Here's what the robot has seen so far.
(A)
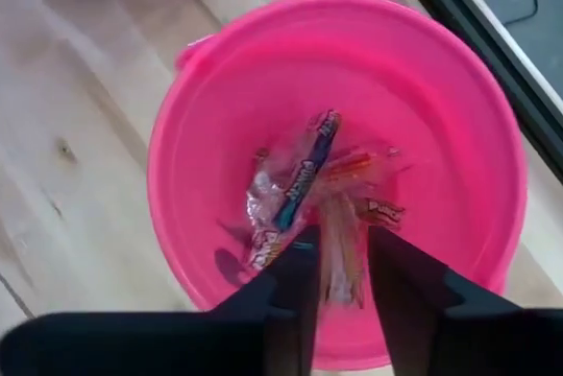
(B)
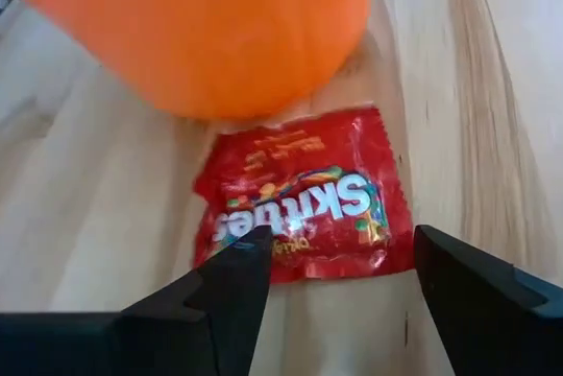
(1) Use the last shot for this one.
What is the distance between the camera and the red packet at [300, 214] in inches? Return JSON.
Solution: {"value_in": 4.5}
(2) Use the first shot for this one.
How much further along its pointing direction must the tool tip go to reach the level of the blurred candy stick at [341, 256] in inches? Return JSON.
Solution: {"value_in": 3.4}
